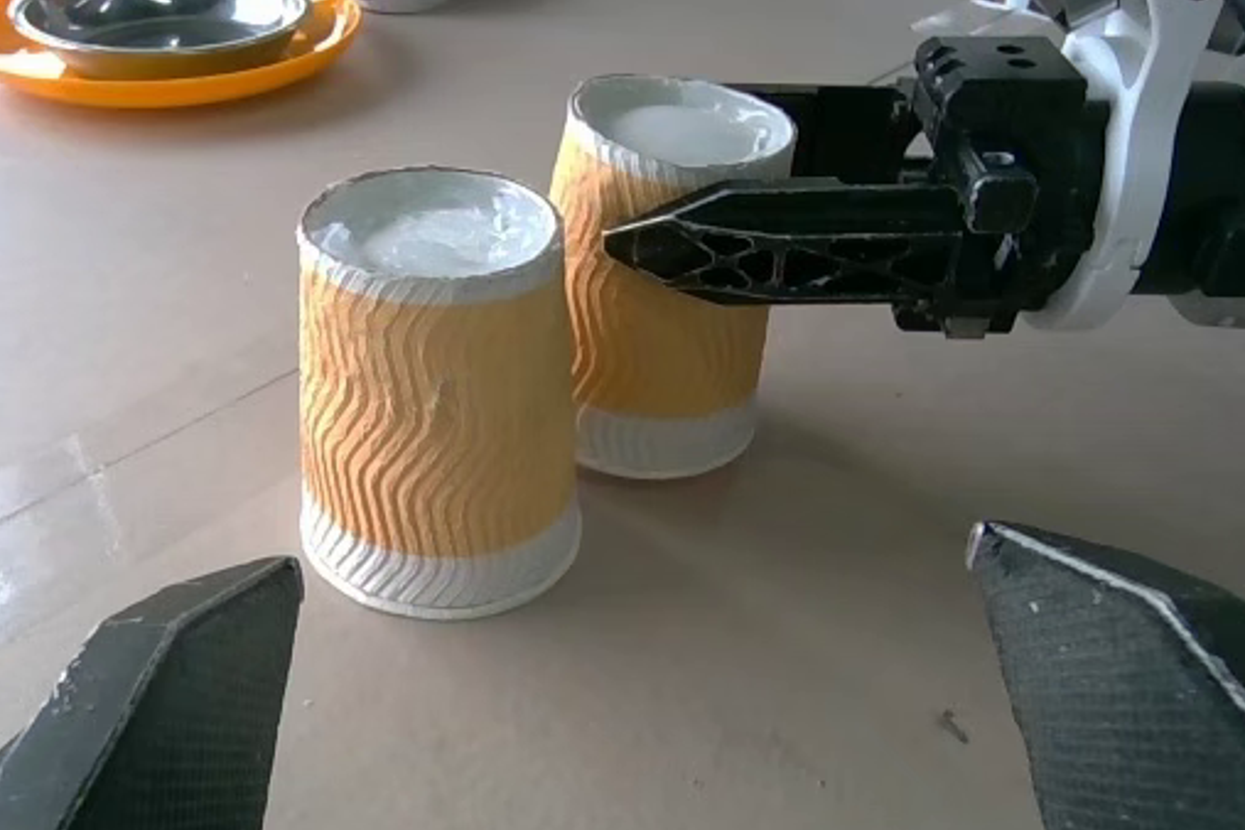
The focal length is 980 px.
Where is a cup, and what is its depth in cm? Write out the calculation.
Position in the image: (438, 514)
Opposite edges: (434, 167), (442, 617)
Span in the image = √((442 - 434)² + (617 - 167)²) = 450 px
Physical span ≈ 10.5 cm
Depth = focal length × physical span / span in the image = 980 × 10.5 / 450 = 22.9 cm
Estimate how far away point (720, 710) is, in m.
0.22
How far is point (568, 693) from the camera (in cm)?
22.2
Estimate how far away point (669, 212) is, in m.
0.22
